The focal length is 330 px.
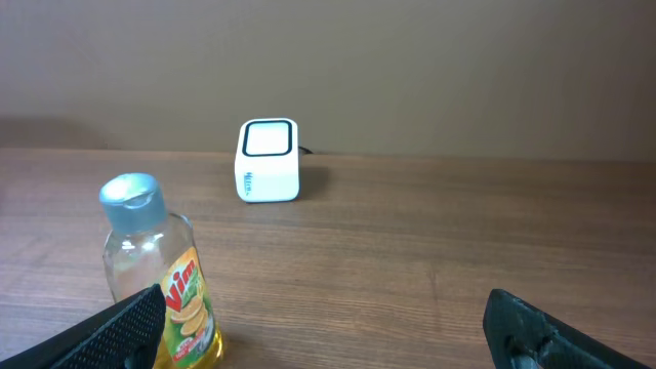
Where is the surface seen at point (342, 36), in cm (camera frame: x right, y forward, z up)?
(2.9, 53.1, 23.6)

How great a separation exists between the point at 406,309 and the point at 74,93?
71.0 centimetres

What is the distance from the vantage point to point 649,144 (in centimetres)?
56.1

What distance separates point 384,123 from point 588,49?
0.324 m

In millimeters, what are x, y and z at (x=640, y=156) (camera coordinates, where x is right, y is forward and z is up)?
(549, 573, 48)

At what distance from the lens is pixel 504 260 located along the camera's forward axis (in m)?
0.363

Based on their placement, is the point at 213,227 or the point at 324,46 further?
the point at 324,46

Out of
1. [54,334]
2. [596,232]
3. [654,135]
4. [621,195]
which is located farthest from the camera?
[654,135]

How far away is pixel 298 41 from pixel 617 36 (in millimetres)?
480

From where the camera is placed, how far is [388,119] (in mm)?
591

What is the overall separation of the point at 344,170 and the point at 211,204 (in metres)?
0.222

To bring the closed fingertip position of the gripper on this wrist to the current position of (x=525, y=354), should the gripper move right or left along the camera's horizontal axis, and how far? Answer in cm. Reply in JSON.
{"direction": "right", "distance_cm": 4.7}

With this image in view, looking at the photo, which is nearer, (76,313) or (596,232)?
(76,313)

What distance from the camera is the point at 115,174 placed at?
578 millimetres

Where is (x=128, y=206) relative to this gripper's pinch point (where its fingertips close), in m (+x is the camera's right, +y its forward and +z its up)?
(-0.109, 0.090, 0.022)

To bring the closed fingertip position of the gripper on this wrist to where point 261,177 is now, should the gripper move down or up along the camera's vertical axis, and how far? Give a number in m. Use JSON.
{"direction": "up", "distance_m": 0.043}

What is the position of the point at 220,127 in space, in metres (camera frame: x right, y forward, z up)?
(-0.199, 0.636, 0.107)

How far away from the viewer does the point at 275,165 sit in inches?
18.39

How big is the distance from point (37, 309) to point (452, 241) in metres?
0.439

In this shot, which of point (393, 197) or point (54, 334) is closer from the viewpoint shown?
point (54, 334)

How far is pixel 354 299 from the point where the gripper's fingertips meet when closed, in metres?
0.240

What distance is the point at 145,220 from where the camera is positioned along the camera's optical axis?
0.192 meters

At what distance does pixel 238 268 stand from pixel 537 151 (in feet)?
1.796

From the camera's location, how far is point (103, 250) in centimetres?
39.3

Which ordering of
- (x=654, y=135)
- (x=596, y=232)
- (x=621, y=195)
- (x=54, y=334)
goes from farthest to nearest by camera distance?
(x=654, y=135), (x=621, y=195), (x=596, y=232), (x=54, y=334)

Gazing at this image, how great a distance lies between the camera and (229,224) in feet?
1.431

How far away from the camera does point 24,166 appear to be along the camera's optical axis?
617mm
